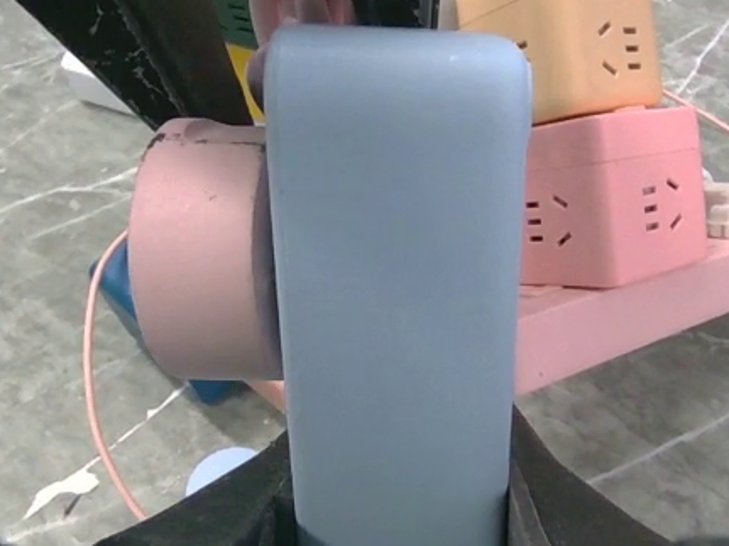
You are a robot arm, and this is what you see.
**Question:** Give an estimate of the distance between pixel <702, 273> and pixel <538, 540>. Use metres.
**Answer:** Approx. 0.238 metres

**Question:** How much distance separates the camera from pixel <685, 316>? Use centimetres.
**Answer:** Approx. 27.9 centimetres

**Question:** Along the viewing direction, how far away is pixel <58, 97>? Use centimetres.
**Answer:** Approx. 50.5 centimetres

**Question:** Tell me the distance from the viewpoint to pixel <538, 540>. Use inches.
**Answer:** Approx. 2.9 inches

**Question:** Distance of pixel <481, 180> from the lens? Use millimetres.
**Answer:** Approx. 76 millimetres

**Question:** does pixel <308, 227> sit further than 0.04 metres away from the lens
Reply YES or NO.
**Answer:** YES

